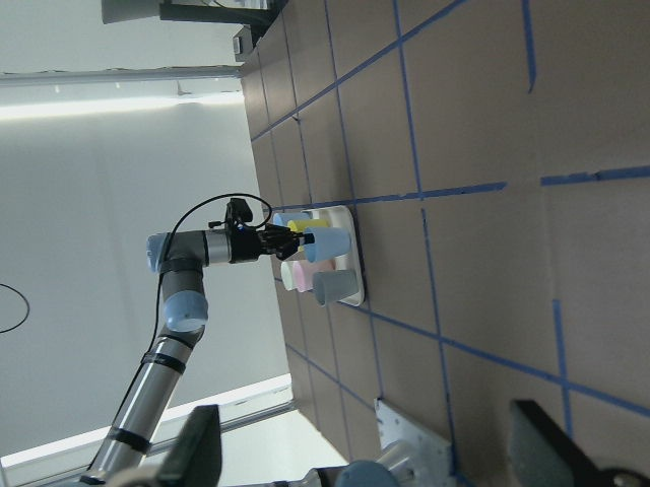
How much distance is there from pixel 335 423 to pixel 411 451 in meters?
0.440

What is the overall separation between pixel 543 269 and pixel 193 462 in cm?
52.0

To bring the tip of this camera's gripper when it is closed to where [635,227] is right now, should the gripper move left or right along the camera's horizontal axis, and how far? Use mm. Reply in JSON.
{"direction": "right", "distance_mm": 277}

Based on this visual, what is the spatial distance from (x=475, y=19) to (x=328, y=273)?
572 millimetres

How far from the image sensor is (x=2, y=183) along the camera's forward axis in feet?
7.688

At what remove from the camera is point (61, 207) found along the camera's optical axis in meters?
2.439

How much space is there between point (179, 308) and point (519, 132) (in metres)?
0.600

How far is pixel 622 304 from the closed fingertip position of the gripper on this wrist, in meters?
0.416

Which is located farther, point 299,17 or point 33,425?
point 33,425

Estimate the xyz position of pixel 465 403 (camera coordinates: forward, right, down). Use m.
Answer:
(0.739, 0.217, 0.250)

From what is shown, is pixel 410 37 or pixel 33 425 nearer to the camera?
pixel 410 37

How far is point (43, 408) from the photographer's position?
2426mm

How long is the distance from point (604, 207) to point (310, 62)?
760 millimetres

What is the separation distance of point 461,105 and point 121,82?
120.5 cm

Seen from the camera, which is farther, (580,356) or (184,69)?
(184,69)

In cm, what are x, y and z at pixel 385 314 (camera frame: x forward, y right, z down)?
(93.3, 11.5, 13.9)

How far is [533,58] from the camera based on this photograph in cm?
51.1

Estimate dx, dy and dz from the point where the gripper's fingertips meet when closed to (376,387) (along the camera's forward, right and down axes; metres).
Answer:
(0.872, 0.096, 0.256)

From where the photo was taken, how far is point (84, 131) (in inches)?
97.28

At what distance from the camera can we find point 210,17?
1255 millimetres

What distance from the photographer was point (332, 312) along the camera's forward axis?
3.904 feet

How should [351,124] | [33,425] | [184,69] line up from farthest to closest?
[33,425] > [184,69] > [351,124]

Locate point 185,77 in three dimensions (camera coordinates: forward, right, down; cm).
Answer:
(153.2, -46.0, -53.9)

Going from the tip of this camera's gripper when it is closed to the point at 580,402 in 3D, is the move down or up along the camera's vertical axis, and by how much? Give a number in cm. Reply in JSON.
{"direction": "down", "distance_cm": 12.3}

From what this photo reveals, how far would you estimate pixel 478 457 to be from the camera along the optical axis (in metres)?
0.733

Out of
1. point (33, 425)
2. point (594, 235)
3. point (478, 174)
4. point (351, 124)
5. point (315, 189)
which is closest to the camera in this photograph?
point (594, 235)

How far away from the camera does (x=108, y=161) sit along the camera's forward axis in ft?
8.260
